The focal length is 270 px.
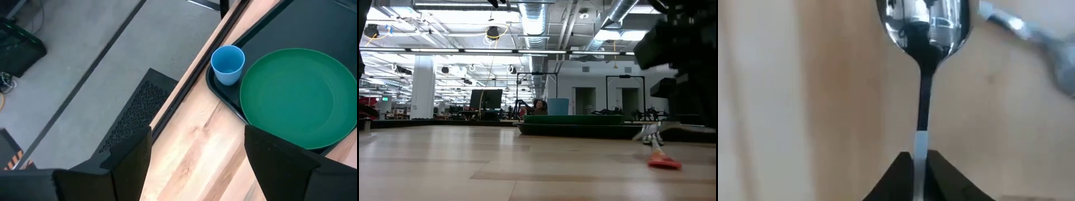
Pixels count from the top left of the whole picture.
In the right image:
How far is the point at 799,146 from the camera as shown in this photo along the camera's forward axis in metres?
0.126

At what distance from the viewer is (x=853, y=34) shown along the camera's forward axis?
0.113 meters

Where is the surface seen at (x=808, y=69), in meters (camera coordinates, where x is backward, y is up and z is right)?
(-0.119, 0.014, -0.040)

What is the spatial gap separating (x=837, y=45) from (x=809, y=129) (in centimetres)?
4.1

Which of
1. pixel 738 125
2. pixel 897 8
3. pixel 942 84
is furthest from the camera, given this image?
pixel 738 125

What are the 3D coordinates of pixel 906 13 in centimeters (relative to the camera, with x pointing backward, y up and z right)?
(-8.6, 2.7, 0.3)

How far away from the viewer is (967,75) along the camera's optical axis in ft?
0.347

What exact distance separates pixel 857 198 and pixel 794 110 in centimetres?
5.1

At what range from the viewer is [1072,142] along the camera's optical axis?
10.1 cm

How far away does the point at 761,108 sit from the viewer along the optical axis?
0.127 m

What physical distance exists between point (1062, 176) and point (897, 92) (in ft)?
0.236

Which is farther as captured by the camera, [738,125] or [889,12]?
[738,125]

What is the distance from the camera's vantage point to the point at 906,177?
7.9 cm

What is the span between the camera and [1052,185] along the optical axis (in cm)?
10.5

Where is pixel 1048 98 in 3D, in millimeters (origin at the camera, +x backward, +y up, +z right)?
(-101, 1, 56)

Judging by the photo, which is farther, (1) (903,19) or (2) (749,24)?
(2) (749,24)

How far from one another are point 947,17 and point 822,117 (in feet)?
0.227

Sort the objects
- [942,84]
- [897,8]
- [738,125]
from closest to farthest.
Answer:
1. [897,8]
2. [942,84]
3. [738,125]

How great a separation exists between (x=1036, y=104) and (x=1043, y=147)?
0.017m

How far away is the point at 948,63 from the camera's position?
10.7 centimetres

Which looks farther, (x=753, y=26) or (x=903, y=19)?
(x=753, y=26)

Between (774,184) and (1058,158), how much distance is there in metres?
0.130

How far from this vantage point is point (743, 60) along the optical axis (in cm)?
12.6
